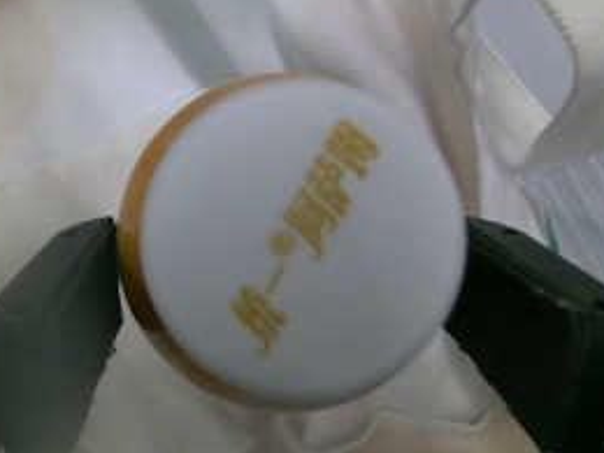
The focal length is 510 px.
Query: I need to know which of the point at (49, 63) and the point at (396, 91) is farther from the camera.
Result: The point at (49, 63)
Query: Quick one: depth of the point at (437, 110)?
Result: 5.6 inches
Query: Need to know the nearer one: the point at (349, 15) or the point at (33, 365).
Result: The point at (33, 365)
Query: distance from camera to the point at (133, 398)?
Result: 6.4 inches
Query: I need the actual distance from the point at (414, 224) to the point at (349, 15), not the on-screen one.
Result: 3.6 inches
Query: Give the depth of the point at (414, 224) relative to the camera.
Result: 3.1 inches
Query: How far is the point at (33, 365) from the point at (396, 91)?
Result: 4.5 inches
